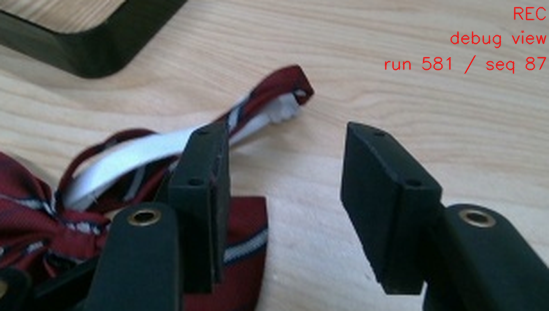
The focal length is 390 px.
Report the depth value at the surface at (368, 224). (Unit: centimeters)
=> approximately 9.0 centimetres
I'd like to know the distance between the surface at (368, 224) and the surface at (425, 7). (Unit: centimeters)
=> approximately 17.7 centimetres
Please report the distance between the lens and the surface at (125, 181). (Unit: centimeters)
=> approximately 15.2 centimetres
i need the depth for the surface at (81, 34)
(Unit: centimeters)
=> approximately 16.6 centimetres
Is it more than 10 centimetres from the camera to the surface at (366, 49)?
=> yes
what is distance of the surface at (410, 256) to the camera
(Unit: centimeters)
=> approximately 8.0 centimetres
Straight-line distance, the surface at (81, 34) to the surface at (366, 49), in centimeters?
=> approximately 13.8 centimetres
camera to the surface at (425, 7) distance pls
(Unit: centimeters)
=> approximately 22.1 centimetres
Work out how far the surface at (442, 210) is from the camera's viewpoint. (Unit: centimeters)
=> approximately 7.5 centimetres
